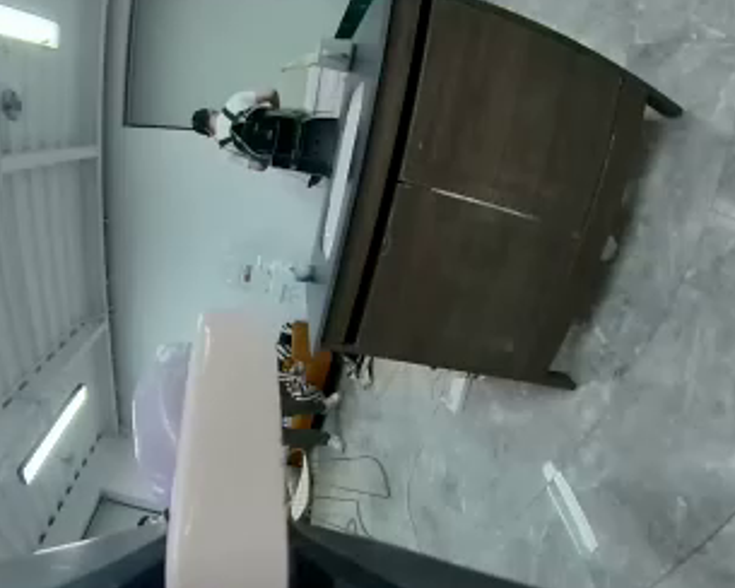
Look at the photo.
(1) How far from the camera would you say point <46, 541> is?
A) 1.13 m
B) 2.40 m
Solution: B) 2.40 m
(2) distance from camera to the vanity located at <500, 191>?
A) 0.48 m
B) 0.82 m
Solution: B) 0.82 m
(3) In three-dimensional space, how far apart are point <374, 519> and the vanity located at <500, 191>?
A) 5.50 m
B) 1.98 m
C) 3.30 m
Solution: B) 1.98 m
(4) Say which is nearer to the lens: point <372, 193> or point <167, 104>.
A) point <372, 193>
B) point <167, 104>
Solution: A) point <372, 193>
(5) From the viewpoint of this shot, is point <459, 128> under 1.8 m away?
A) No
B) Yes
Solution: B) Yes
(6) Less than 4 m between the lens and point <374, 519>?
A) No
B) Yes
Solution: B) Yes
